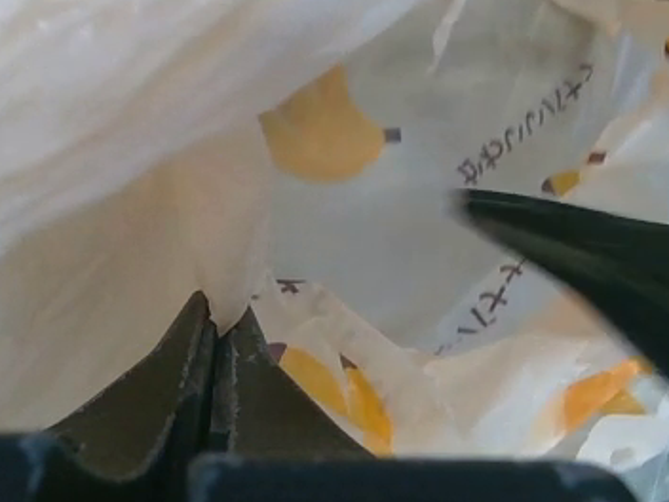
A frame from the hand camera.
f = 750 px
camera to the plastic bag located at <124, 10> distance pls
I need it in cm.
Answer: 20.8 centimeters
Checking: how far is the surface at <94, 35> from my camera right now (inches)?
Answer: 8.1 inches
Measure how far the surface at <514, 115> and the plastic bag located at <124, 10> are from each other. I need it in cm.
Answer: 15.9 centimeters
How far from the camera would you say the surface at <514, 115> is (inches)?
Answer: 11.7 inches
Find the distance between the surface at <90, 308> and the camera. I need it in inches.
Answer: 9.2 inches
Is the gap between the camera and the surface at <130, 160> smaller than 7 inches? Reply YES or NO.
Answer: NO
